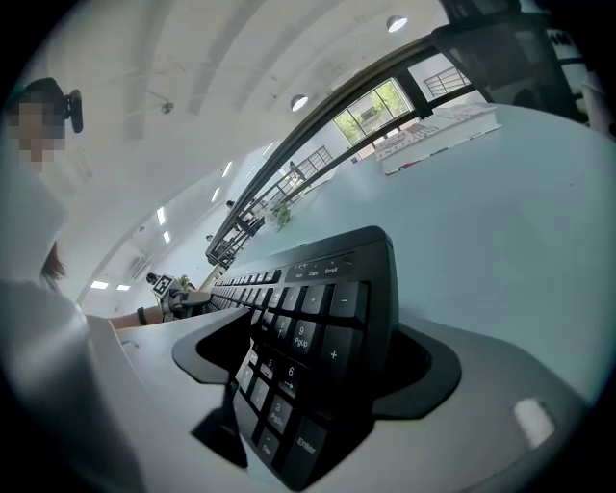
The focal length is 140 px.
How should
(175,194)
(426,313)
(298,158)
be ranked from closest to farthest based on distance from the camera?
(426,313)
(175,194)
(298,158)

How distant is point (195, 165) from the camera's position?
2.447 m

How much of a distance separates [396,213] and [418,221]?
3.9 centimetres

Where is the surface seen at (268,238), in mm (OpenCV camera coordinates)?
(-163, -8, 580)

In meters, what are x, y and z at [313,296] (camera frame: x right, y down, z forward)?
(0.004, 0.038, 0.094)

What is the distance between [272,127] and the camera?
408.0 cm

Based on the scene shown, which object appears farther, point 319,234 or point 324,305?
point 319,234

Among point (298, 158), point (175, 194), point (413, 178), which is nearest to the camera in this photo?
point (413, 178)

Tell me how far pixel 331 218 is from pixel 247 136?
15.311 ft

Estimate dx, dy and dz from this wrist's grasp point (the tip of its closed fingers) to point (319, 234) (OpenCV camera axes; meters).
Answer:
(0.029, -0.065, 0.183)

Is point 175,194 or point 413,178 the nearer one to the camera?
point 413,178

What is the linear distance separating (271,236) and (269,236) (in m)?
0.026

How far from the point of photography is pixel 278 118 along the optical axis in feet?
13.455

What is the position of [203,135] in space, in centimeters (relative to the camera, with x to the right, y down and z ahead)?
(-237.8, -239.4, 245.4)

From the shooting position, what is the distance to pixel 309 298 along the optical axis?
9.5cm

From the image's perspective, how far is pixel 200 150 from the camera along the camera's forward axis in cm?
248.3

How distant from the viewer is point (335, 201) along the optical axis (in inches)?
13.82

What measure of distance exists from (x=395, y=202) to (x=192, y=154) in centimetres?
379.5

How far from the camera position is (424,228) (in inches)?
5.06

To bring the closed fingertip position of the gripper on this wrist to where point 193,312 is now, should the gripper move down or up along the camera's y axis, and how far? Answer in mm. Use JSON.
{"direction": "down", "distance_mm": 128}

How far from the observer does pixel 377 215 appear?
0.200 m

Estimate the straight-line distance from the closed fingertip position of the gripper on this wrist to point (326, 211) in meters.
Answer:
0.274

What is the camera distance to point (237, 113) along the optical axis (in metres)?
2.941

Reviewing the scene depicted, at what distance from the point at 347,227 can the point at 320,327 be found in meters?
0.180

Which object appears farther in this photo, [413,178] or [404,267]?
[413,178]

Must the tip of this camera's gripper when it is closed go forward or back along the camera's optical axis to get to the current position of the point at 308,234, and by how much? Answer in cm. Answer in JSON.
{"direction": "forward", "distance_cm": 22.0}

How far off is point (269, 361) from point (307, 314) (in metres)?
0.052
